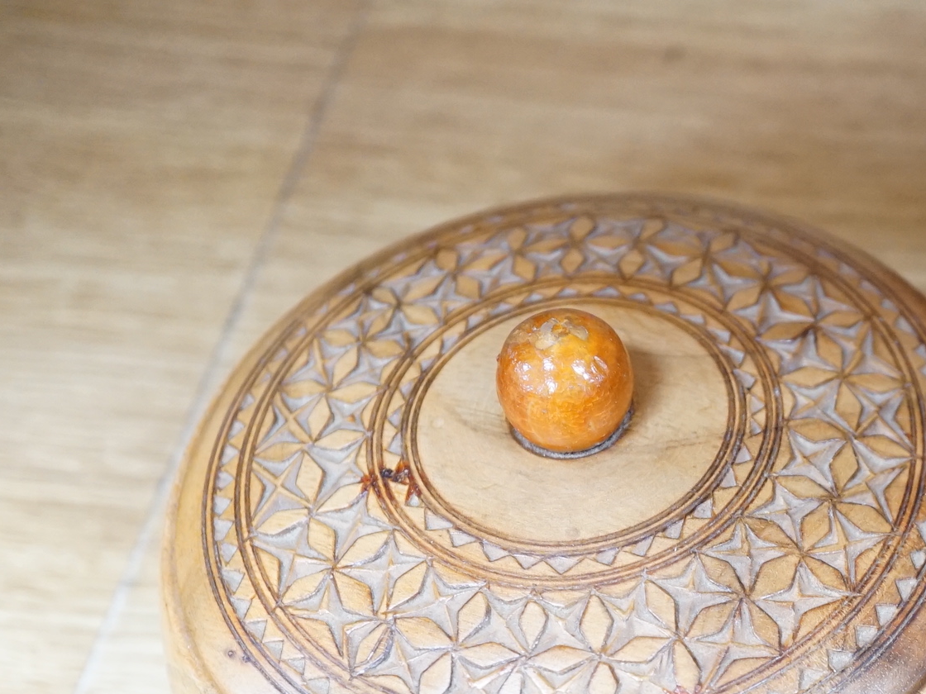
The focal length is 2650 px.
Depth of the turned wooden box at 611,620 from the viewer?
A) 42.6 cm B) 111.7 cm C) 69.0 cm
A)
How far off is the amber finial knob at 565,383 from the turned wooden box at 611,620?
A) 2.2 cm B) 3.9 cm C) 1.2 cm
B)
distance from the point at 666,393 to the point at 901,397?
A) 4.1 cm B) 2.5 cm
A)
